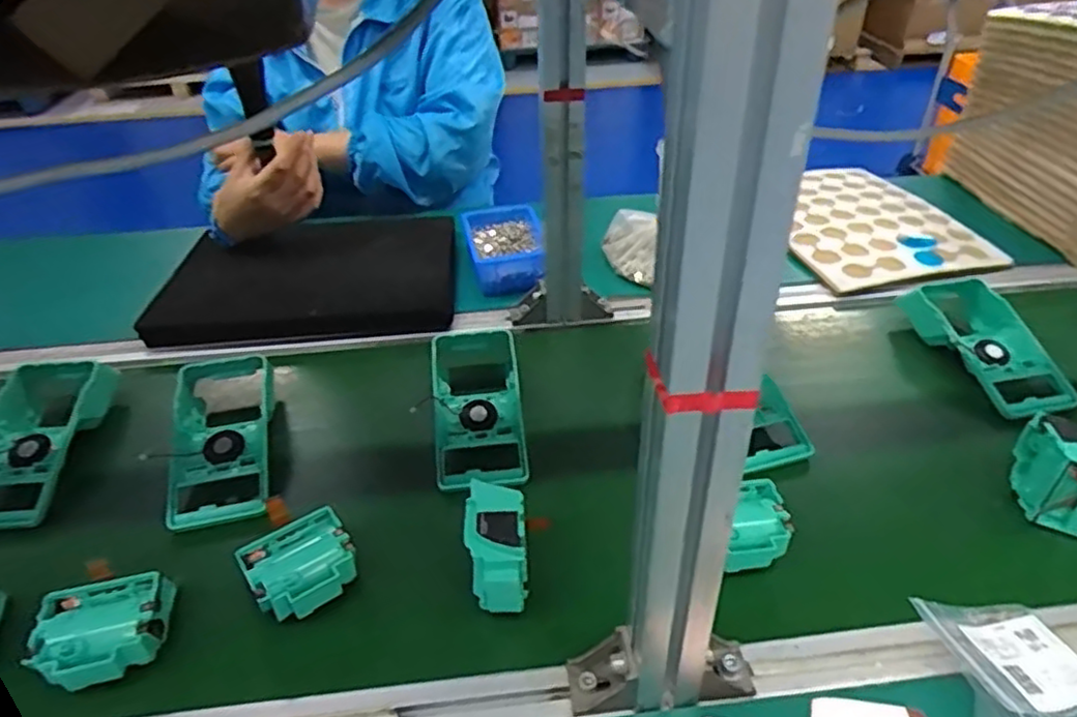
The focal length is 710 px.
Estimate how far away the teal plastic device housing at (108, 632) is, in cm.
50.0
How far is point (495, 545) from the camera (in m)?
0.503
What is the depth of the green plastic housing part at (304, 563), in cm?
53.8
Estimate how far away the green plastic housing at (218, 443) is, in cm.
67.3
